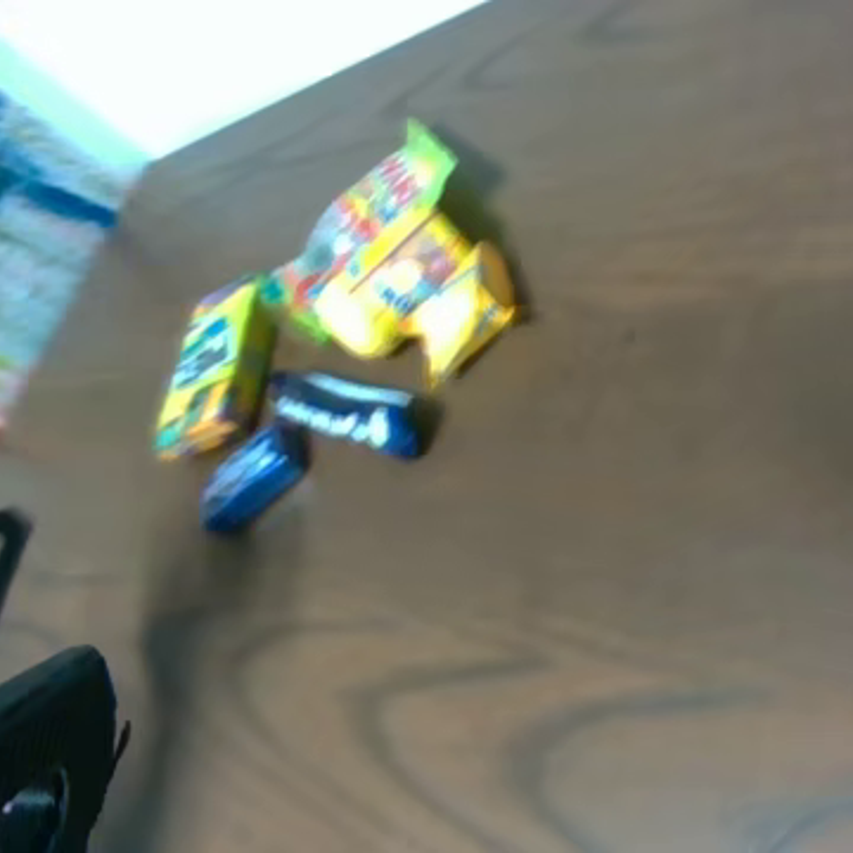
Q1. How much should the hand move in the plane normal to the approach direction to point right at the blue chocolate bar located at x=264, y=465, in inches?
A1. Left 5.3 in and down 6.0 in

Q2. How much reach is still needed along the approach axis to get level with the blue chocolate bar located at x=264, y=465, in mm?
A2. 353 mm

